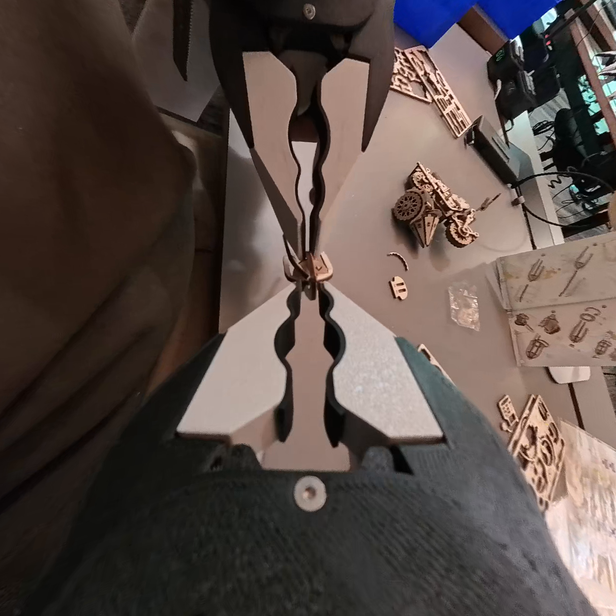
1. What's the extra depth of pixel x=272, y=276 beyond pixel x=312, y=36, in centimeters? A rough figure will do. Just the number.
10
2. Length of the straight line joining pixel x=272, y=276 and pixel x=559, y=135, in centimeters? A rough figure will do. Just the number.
238
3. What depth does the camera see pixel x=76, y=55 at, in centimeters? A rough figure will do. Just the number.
11
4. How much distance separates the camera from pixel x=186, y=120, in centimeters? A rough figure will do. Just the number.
65
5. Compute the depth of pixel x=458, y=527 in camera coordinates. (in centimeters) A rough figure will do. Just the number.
5
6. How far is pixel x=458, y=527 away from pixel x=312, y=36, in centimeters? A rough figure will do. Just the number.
20
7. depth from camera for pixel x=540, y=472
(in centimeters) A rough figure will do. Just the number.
35
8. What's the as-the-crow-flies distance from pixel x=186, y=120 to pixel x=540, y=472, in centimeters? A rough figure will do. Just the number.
95
